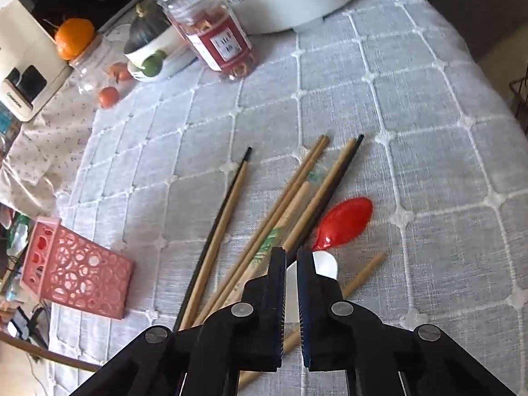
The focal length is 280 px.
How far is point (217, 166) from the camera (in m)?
0.266
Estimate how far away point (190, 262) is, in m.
0.227
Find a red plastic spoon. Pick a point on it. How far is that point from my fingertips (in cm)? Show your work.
Where the fingertips would meet: at (295, 260), depth: about 12.9 cm
Red plastic spoon: at (347, 219), depth: about 19.2 cm
Ahead = object depth - fingertip depth = 19.2 - 12.9 = 6.3 cm
Right of the fingertips: about 3.7 cm
Down from the fingertips: about -1.1 cm
Total distance = sqrt(ahead^2 + right^2 + down^2) = sqrt(6.3^2 + 3.7^2 + (-1.1)^2) = 7.4 cm
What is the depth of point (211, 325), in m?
0.071
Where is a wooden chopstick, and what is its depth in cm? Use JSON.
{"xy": [291, 340], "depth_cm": 16.8}
